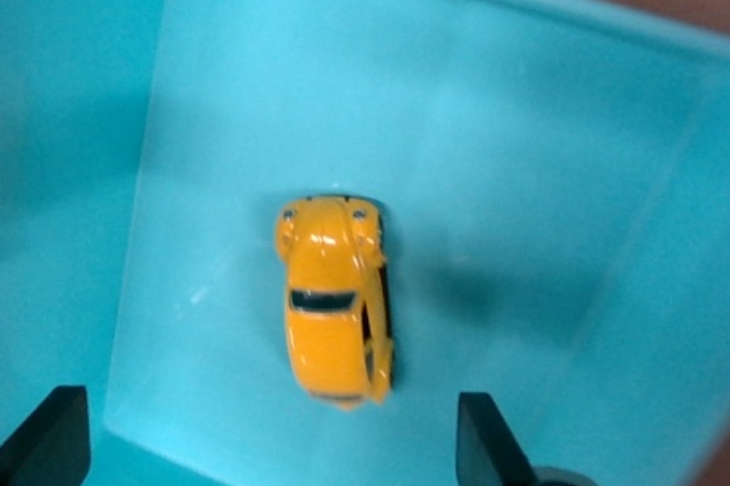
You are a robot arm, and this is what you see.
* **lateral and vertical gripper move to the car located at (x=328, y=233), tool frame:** 0.02 m right, then 0.03 m up
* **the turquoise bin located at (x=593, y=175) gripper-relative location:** 0.12 m right, then 0.06 m up, then 0.09 m forward
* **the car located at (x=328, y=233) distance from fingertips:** 0.12 m
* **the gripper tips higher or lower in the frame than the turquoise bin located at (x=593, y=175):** lower
